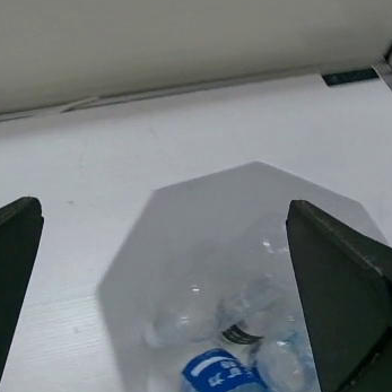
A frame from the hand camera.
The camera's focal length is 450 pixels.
Depth reading at the blue-labelled bottle at (216, 386) in mm? No need to be exact.
382 mm.
Would the gripper have to move left or right to meet the blue-labelled bottle at (216, 386)?
Right.
